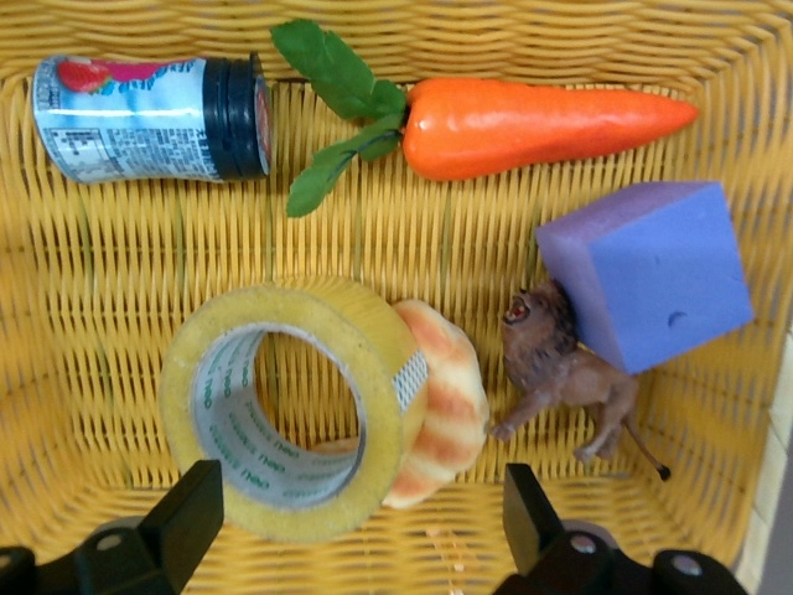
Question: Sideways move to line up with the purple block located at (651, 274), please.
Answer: 11 cm right

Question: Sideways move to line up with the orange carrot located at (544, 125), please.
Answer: 7 cm right

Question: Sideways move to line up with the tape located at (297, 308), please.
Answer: 3 cm left

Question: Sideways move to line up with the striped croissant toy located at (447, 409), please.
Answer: 3 cm right

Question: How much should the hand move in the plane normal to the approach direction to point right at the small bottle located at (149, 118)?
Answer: 8 cm left, 12 cm up

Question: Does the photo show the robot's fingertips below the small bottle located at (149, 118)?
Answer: yes

